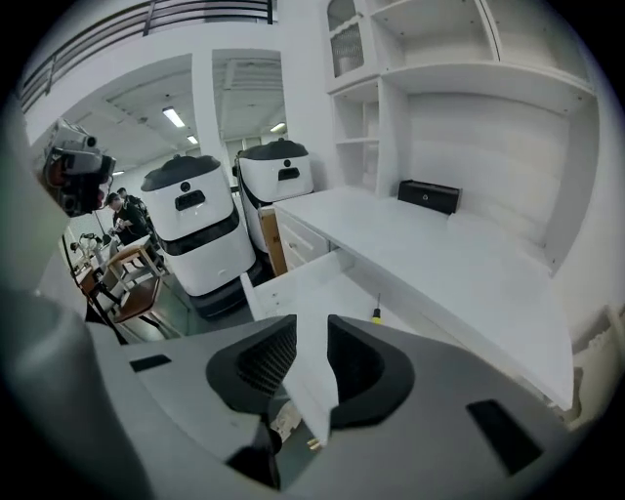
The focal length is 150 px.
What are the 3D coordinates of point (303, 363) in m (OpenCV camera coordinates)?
(-0.019, 0.208, 0.223)

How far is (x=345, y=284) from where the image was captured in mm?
376

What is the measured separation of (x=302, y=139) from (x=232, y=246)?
1182 millimetres

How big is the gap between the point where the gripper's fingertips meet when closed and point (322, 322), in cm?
21.6

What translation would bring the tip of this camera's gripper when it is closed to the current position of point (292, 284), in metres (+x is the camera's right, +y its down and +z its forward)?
(-0.042, 0.032, 0.221)

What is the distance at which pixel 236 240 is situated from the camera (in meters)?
0.912

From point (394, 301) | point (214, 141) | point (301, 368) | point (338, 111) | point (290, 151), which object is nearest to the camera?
point (301, 368)

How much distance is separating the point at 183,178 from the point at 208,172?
0.142 meters

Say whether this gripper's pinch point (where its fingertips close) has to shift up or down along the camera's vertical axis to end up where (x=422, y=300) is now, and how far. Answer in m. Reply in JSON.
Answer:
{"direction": "down", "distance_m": 0.027}

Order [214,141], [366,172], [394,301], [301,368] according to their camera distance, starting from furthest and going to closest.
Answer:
[214,141]
[366,172]
[394,301]
[301,368]

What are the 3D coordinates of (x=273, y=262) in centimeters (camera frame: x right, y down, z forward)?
(-25.9, 9.7, 93.3)

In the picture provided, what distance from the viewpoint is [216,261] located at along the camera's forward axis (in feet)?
2.712

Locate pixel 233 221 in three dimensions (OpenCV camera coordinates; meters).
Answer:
(-0.512, -0.168, 0.870)

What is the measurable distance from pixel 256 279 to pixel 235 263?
0.715 ft

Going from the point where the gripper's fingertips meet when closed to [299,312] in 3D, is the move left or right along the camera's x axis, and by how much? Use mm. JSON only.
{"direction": "left", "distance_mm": 26}

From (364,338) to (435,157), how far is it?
0.757 meters

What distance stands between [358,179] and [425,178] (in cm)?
38.0

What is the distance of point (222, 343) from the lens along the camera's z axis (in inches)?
2.29

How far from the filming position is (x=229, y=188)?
2.775 feet

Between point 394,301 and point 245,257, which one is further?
point 245,257

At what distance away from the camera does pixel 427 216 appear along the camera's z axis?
411 millimetres

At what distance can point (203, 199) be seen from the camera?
68.0cm

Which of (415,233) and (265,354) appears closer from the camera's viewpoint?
(265,354)

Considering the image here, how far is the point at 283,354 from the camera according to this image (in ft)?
0.292

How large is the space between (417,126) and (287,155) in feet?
2.540

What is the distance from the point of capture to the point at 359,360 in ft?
0.232

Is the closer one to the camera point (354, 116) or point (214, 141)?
point (354, 116)
